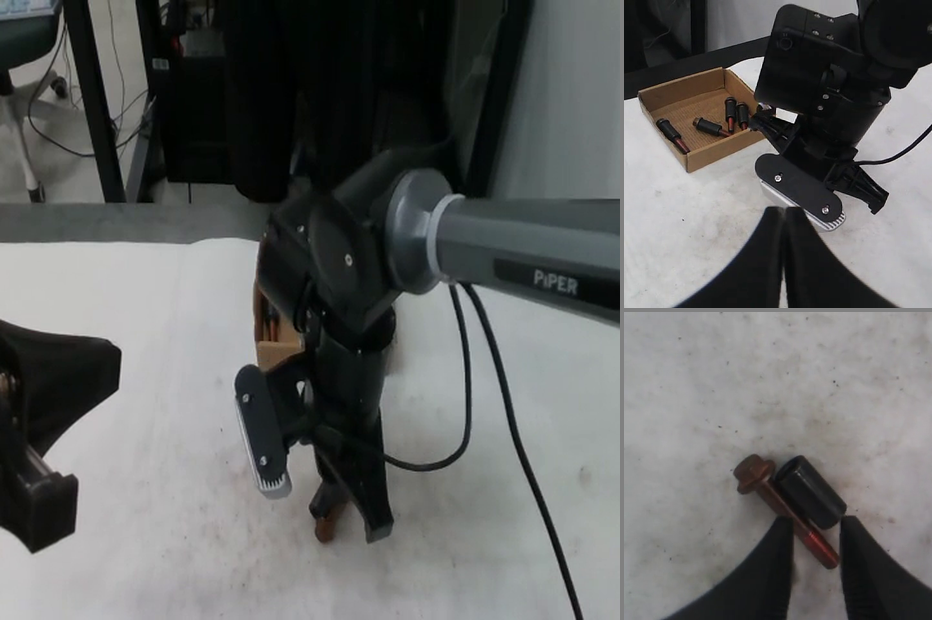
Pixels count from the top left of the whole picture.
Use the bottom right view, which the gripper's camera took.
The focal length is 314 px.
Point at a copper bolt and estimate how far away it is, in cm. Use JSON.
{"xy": [779, 503], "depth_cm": 14.2}
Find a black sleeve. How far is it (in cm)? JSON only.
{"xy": [809, 491], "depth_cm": 13.9}
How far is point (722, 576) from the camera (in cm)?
16.5
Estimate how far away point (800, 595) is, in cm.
17.5
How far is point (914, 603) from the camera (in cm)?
6.5
